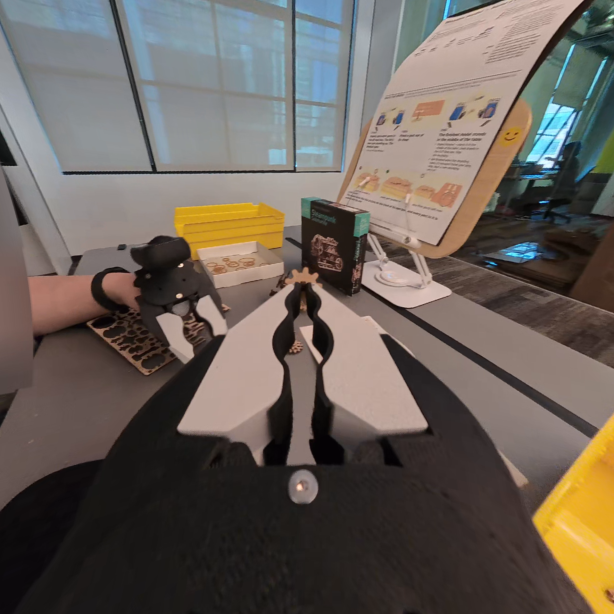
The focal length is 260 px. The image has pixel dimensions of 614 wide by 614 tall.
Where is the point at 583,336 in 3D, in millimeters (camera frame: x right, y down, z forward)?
(1769, 193, 1655)

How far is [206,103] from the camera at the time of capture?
8.215 ft

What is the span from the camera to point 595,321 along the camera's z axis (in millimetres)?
1814

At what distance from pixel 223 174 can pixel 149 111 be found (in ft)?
2.530

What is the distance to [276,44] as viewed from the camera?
2566 mm

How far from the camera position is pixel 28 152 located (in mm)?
2046

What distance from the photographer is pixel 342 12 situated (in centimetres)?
271.7

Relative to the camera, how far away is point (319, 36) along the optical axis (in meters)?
2.707

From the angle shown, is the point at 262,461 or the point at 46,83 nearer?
the point at 262,461

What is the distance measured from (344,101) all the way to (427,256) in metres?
3.615

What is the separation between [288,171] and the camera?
3188 millimetres

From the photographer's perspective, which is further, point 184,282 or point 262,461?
point 184,282

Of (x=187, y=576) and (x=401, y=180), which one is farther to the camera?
(x=401, y=180)

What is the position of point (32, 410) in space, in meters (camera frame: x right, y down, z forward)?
(-0.322, 0.122, 0.303)

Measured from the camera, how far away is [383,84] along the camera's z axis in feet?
9.489

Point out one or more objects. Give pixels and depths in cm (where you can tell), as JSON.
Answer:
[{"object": "small wooden gear", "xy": [302, 276]}, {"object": "instruction stand", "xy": [442, 149], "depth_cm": 42.5}, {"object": "black box", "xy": [334, 245], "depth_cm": 54.8}, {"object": "punched wooden sheet", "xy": [132, 342], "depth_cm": 39.9}]

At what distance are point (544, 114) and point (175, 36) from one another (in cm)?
617.8

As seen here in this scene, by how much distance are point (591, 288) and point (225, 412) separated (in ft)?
9.617
